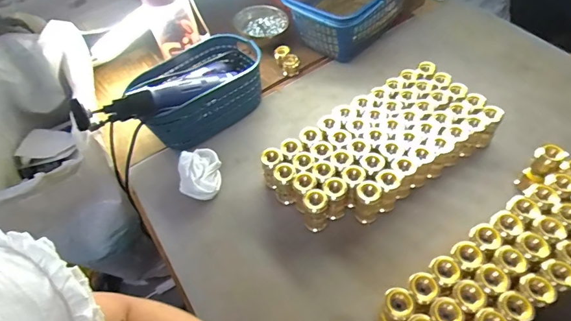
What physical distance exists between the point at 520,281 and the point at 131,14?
2.379ft

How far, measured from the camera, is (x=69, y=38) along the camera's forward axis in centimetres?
67.2

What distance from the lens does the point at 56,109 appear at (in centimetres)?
80.0

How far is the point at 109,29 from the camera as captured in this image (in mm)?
737

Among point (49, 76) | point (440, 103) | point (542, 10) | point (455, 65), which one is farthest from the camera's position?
point (542, 10)

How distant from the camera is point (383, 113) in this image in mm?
574

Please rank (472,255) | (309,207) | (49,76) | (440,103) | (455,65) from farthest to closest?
(49,76) → (455,65) → (440,103) → (309,207) → (472,255)

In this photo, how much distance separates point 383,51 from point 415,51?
6.2cm

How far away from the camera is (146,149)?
0.722 metres

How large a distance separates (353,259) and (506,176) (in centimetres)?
27.4

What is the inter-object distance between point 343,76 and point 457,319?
1.526 feet

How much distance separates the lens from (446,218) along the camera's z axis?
20.47 inches

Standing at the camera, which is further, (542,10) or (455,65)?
(542,10)

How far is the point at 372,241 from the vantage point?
20.21 inches

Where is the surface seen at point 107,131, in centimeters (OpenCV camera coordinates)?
(-30.4, -4.9, 64.6)

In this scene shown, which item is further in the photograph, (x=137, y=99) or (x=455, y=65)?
(x=455, y=65)

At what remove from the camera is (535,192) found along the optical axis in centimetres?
45.5

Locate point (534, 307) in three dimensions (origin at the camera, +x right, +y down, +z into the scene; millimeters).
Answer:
(249, 147, 377)

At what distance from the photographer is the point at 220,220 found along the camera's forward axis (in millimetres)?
545

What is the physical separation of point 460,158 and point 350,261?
244 millimetres

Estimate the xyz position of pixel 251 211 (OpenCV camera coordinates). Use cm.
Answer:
(-5.0, 7.4, 55.2)

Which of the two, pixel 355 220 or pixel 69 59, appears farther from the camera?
pixel 69 59

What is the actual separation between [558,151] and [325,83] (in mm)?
377
